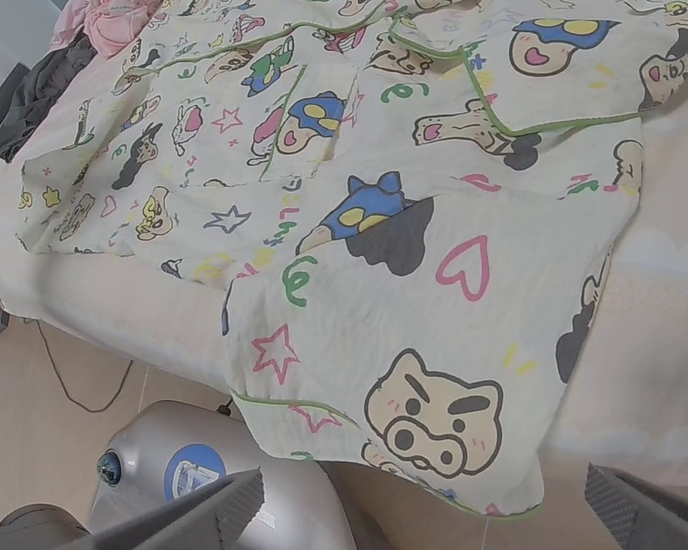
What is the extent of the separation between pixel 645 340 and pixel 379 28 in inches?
9.40

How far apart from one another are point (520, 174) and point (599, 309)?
0.204ft

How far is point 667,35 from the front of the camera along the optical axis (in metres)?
0.094

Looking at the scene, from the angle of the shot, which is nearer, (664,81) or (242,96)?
(664,81)

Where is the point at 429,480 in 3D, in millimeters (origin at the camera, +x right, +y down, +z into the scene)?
(29, 74, 108)

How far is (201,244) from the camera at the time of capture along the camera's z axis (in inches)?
7.33

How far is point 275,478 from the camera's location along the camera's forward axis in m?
0.327

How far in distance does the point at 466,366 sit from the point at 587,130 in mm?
115

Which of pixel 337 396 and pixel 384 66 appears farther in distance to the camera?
pixel 384 66

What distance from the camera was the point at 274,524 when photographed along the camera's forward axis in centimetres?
29.6

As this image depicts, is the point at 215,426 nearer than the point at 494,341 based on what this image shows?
No

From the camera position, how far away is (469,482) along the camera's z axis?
10.0cm

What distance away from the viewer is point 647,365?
0.091 metres

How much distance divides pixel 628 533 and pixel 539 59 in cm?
17.5

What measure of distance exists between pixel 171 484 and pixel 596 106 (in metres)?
0.499

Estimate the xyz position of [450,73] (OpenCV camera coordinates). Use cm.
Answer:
(4.9, -10.2, 15.4)

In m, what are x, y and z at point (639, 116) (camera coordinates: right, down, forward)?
(0.132, -0.079, 0.116)

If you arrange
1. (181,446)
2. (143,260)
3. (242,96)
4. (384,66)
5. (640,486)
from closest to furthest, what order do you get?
(640,486) < (384,66) < (143,260) < (242,96) < (181,446)

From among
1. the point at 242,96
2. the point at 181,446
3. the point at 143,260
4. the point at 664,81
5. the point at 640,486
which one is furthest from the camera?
the point at 181,446

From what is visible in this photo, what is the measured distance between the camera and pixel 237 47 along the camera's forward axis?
0.280 m

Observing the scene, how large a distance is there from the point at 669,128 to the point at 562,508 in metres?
0.521

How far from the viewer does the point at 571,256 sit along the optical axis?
102 mm

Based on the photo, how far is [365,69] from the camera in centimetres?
18.3
